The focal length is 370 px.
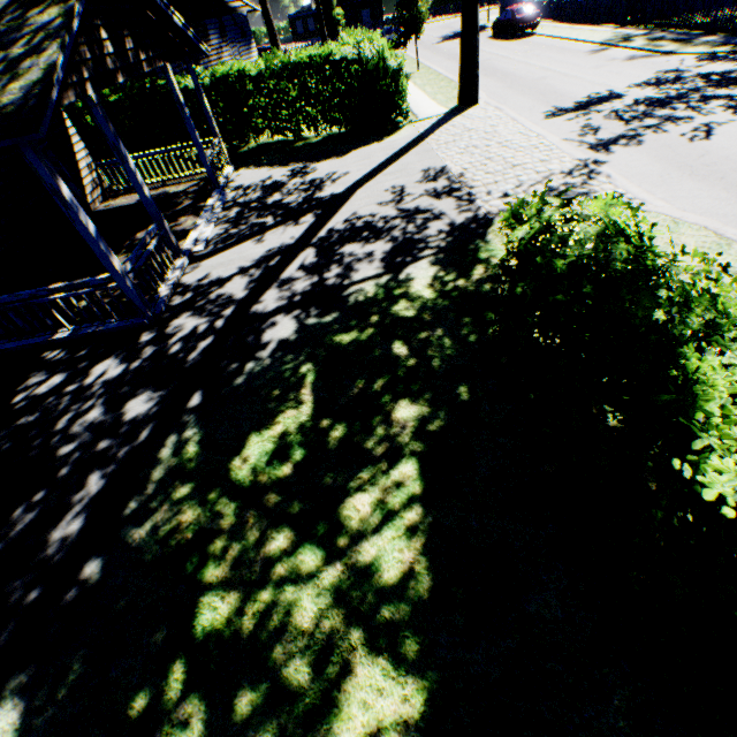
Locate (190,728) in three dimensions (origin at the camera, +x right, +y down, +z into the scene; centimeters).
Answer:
(-154, 311, 318)

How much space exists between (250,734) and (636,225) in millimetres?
5735

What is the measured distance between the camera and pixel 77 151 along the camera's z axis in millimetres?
13445

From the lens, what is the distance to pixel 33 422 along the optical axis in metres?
6.23

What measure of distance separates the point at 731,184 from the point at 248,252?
11141mm

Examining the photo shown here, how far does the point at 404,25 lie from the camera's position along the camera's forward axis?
2177 centimetres

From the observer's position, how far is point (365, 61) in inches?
548

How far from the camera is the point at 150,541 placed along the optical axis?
4.42 metres

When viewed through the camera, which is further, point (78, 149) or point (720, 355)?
point (78, 149)

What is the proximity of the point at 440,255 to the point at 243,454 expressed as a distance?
5650 mm

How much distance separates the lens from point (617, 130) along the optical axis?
37.1ft

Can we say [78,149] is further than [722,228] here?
Yes

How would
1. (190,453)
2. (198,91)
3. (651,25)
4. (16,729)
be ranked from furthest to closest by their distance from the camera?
1. (651,25)
2. (198,91)
3. (190,453)
4. (16,729)

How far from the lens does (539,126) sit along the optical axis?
12.7 metres

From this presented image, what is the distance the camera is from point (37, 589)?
423 cm

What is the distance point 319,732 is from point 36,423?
253 inches

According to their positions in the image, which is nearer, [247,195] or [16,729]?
[16,729]

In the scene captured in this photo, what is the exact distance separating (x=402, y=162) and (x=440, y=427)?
1074 centimetres

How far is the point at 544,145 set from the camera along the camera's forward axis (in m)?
11.3

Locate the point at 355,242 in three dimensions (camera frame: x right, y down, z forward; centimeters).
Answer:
(-32, -306, 895)

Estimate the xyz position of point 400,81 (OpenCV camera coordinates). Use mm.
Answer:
(1240, -11251, 14430)

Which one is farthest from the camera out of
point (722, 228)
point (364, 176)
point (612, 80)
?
point (612, 80)

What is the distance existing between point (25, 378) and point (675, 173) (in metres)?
14.9
